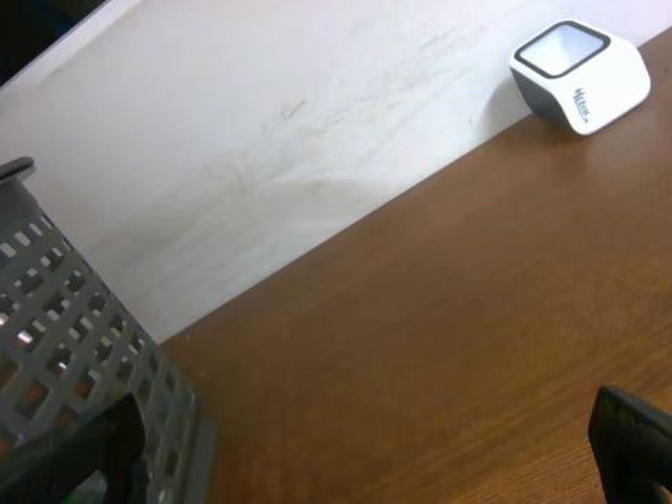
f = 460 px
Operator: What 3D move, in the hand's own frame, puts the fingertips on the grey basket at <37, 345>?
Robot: left by 204 mm, down by 101 mm, forward by 152 mm
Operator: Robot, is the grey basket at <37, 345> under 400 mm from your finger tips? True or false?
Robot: true
